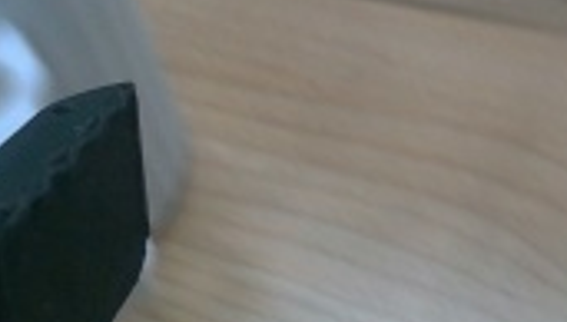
| closer one (pixel (41, 177), pixel (449, 204)) | Pixel (41, 177). |
| pixel (319, 184) z-depth | 20.6 centimeters. |
| closer: pixel (31, 167) or pixel (436, 177) | Pixel (31, 167). |
| pixel (343, 253) depth from viewpoint | 19.2 centimeters. |
| line length pixel (319, 184) to pixel (323, 290) | 3.2 centimeters. |
| lens-to-pixel (323, 290) distance | 18.7 centimeters. |
